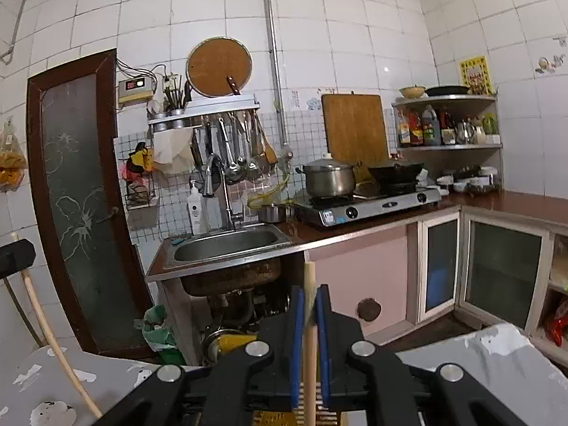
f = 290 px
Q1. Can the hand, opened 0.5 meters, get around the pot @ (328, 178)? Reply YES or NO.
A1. YES

